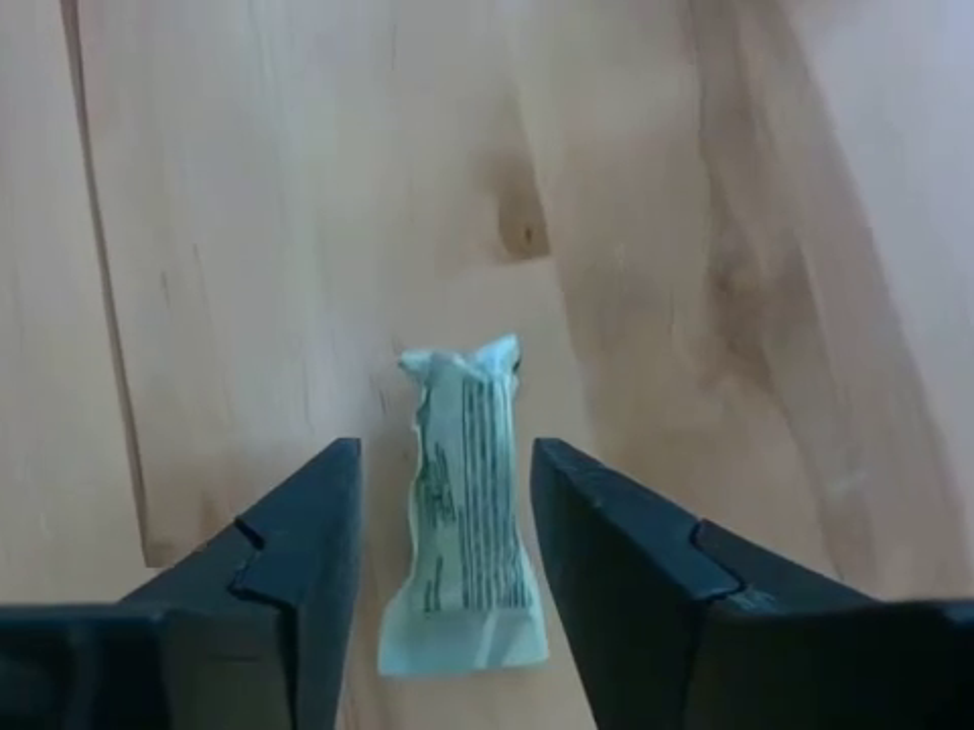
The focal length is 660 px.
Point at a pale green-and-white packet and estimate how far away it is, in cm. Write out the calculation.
Pixel: (463, 617)
Opposite edges: (434, 350), (465, 671)
Size in pixels = sqrt((465 - 434)^2 + (671 - 350)^2) = 322 px
Physical size: about 5.4 cm
Distance = focal length * physical size / size in pixels = 660 * 5.4 / 322 = 11.1 cm
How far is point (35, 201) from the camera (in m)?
0.13
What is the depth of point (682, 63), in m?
0.12
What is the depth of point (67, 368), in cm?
12.7
